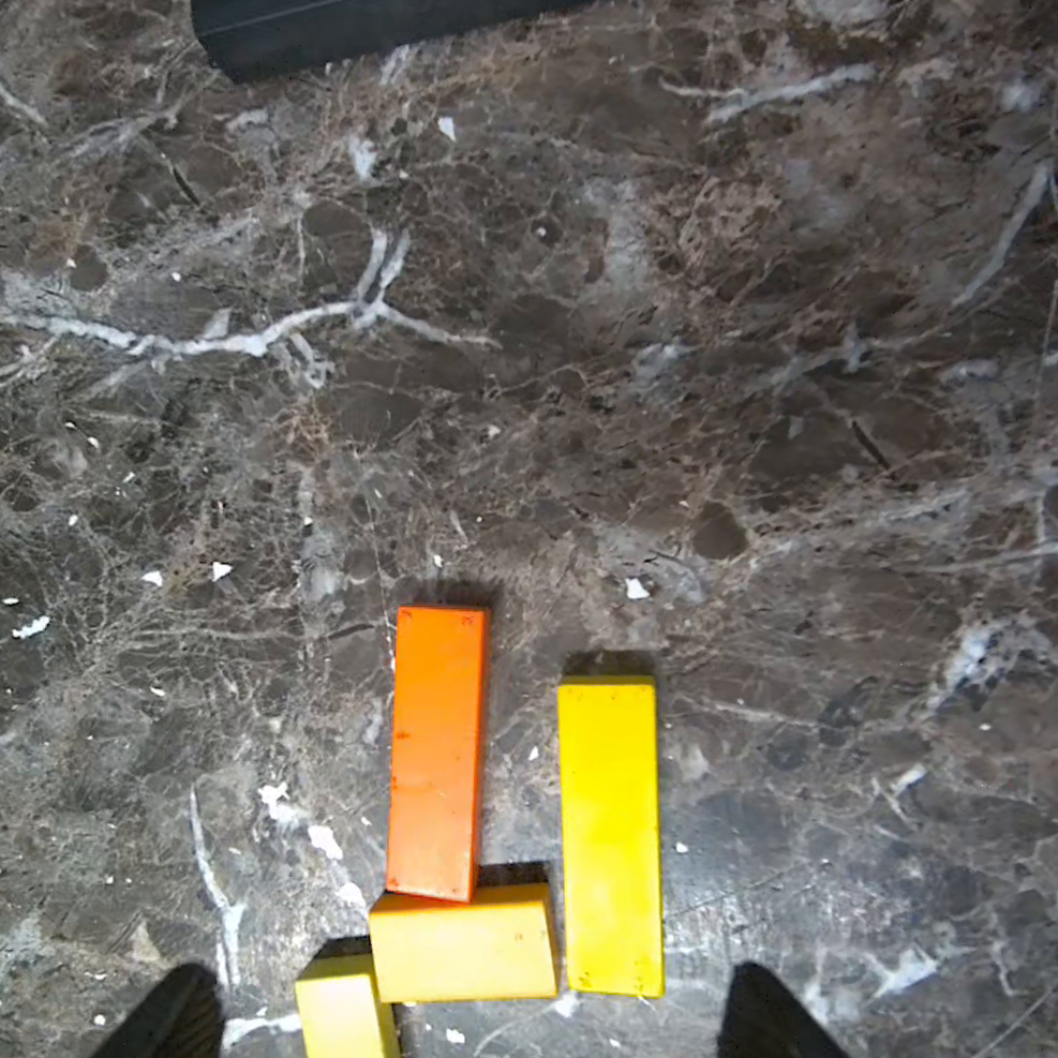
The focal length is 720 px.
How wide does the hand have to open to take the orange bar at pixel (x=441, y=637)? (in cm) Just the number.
2.8

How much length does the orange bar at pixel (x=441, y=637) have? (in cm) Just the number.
8.8

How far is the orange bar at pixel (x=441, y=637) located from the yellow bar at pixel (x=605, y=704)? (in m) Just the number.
0.055

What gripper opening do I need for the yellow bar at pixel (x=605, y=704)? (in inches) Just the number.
1.2

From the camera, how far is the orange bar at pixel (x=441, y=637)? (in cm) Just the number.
23.4

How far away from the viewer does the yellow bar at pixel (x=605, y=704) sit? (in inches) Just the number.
8.8

